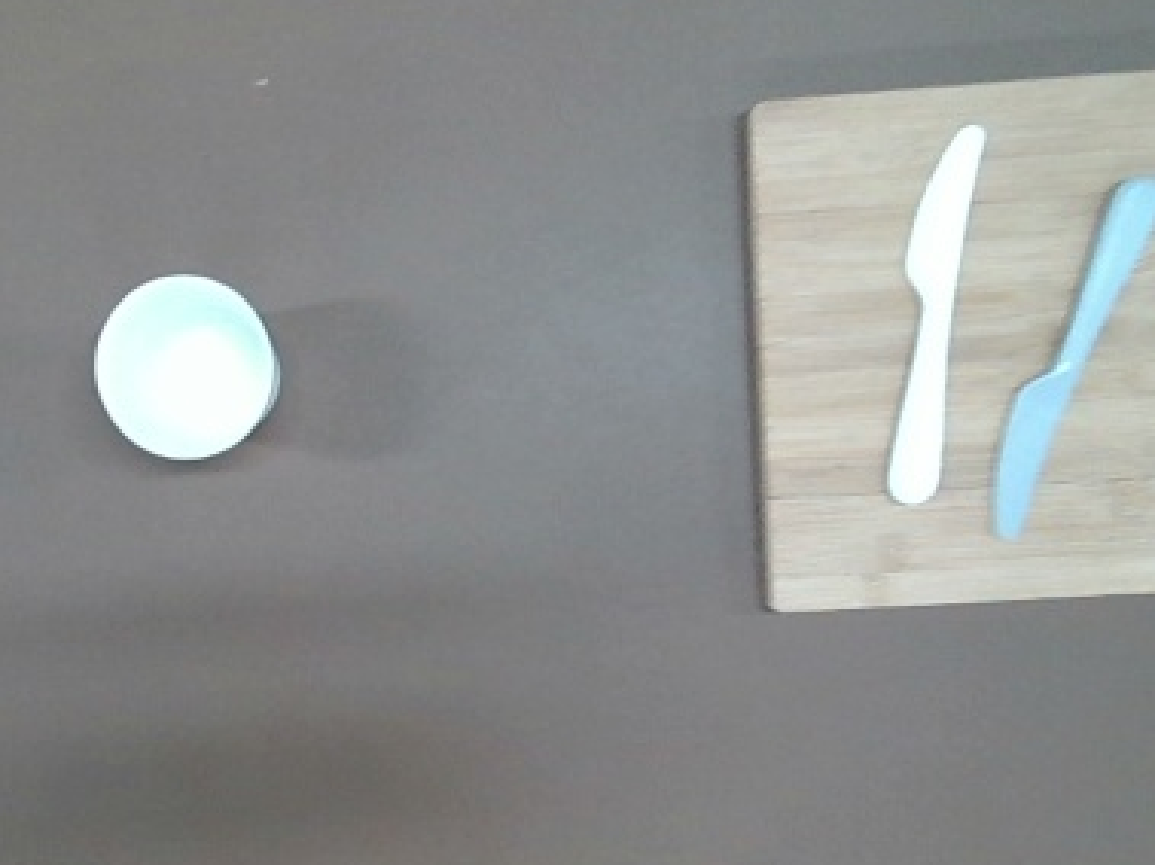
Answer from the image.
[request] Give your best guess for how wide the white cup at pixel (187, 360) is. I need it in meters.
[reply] about 0.076 m
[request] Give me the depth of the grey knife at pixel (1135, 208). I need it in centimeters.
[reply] about 52.6 cm
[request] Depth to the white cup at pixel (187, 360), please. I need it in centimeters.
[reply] about 51.8 cm
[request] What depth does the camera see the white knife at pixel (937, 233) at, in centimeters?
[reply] about 53.3 cm
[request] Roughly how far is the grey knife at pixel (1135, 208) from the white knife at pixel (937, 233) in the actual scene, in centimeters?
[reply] about 8.8 cm
